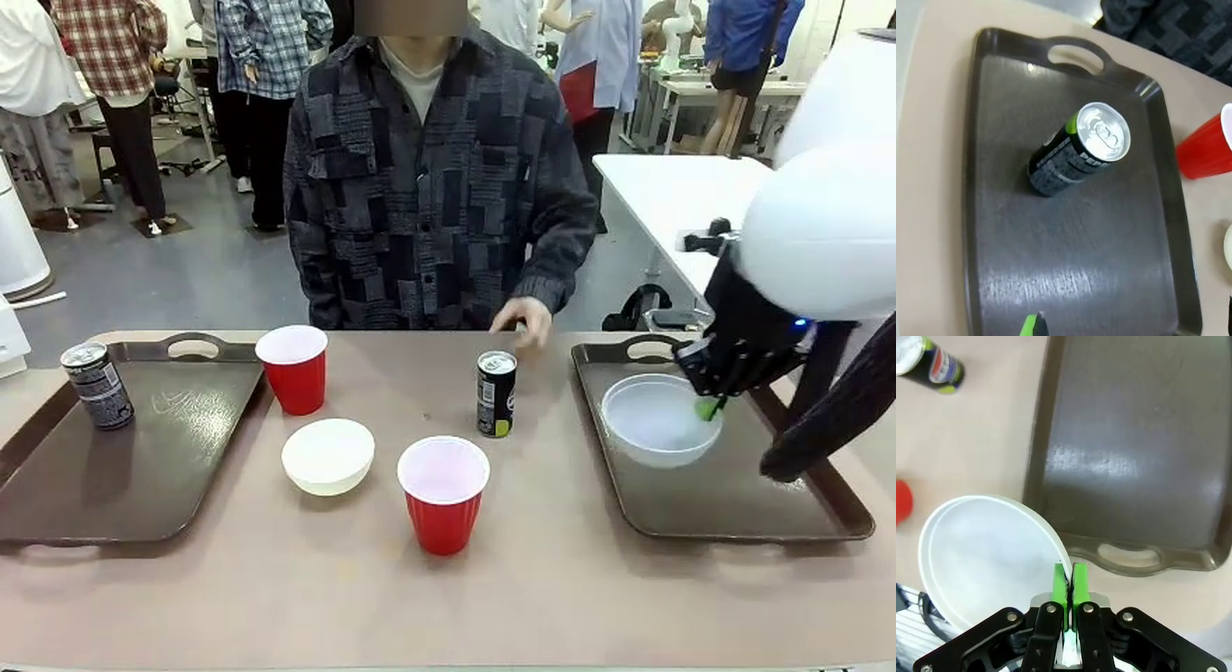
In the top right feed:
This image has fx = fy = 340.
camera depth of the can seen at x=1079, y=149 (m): 0.265
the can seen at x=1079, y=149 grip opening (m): 0.047
